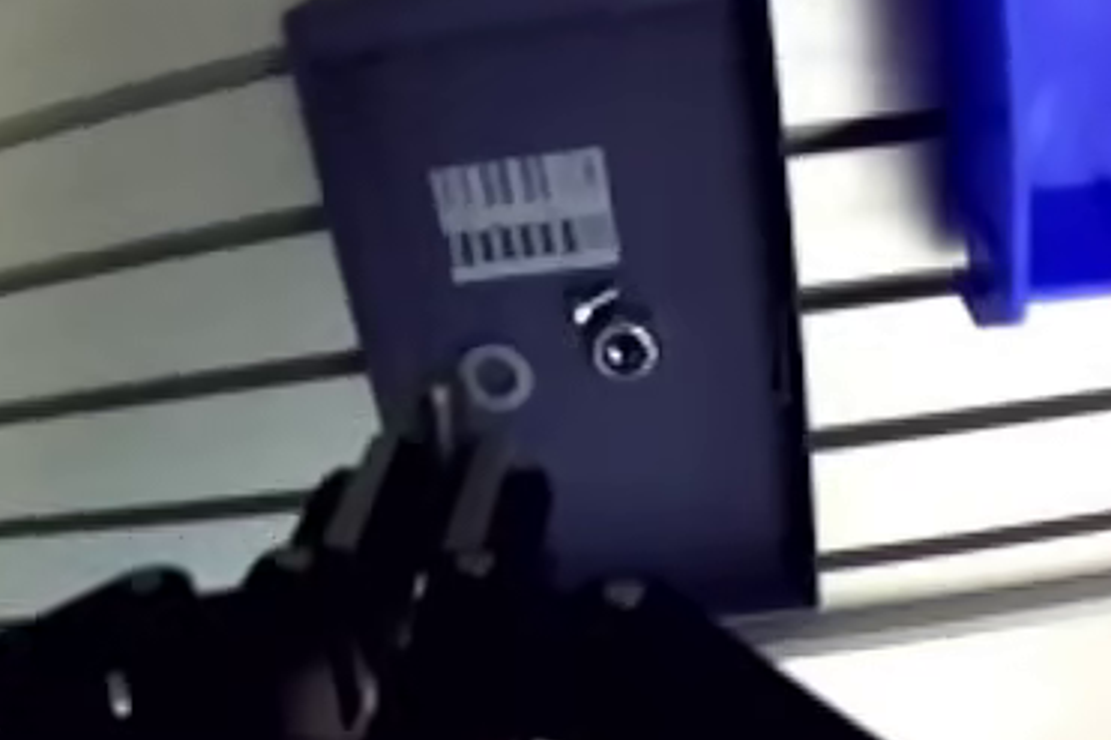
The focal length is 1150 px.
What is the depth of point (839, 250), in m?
0.338
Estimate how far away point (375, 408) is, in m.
0.367
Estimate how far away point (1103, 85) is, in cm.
30.8
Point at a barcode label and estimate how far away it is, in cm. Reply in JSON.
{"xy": [522, 205], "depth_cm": 32.7}
